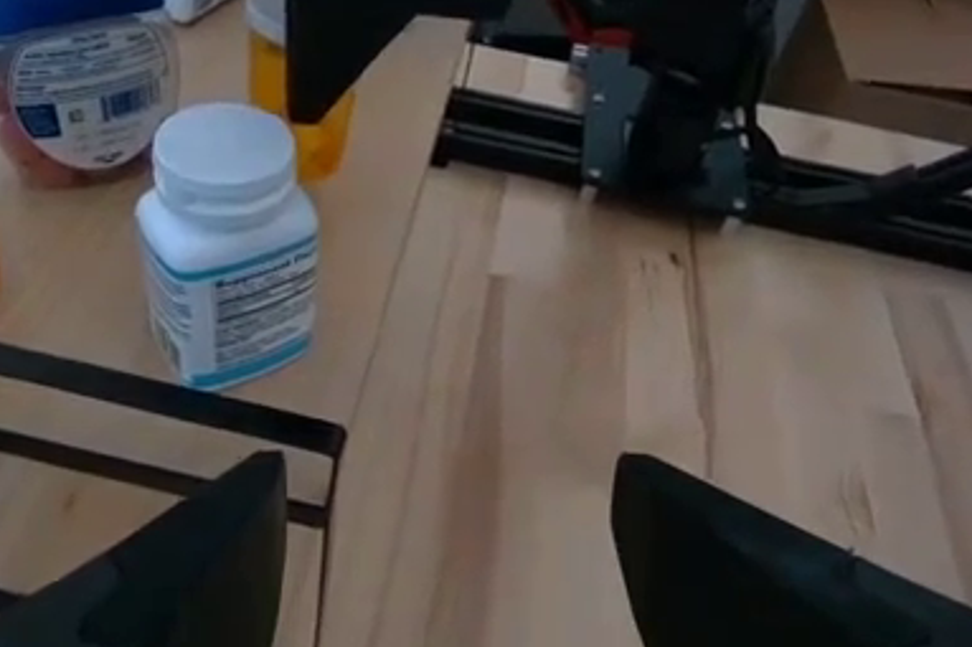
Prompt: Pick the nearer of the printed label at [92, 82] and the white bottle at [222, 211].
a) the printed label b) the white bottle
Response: b

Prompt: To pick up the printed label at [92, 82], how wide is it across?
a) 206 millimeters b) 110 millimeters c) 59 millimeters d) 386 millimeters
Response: c

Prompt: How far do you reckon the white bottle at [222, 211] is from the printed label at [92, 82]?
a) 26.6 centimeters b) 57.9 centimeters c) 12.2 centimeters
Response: c

